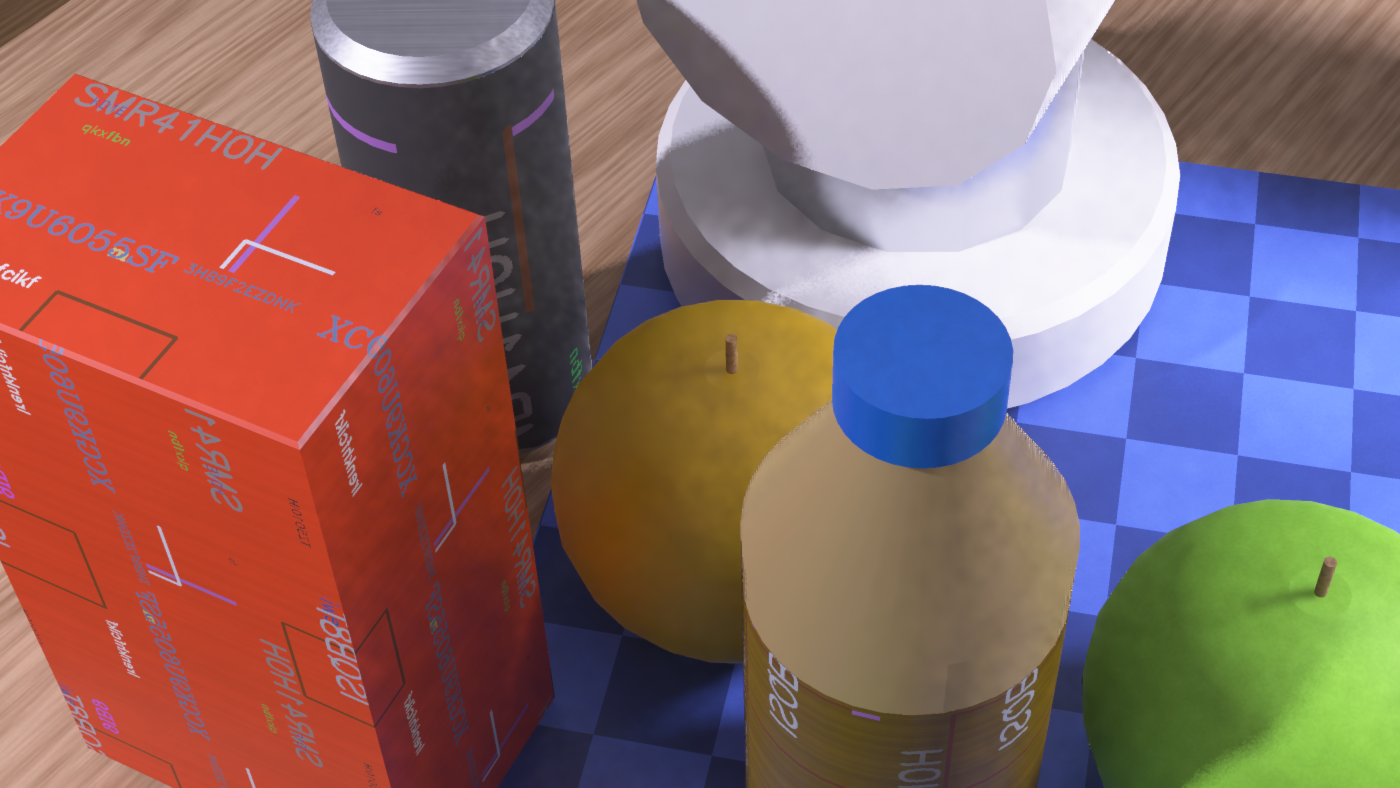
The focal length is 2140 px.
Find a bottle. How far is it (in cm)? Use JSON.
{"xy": [906, 565], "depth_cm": 36.8}
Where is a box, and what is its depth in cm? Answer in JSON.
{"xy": [259, 458], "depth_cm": 35.6}
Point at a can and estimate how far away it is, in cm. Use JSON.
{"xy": [477, 150], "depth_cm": 46.5}
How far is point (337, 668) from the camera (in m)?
0.40
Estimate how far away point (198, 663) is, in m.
0.43
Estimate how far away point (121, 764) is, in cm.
49.4
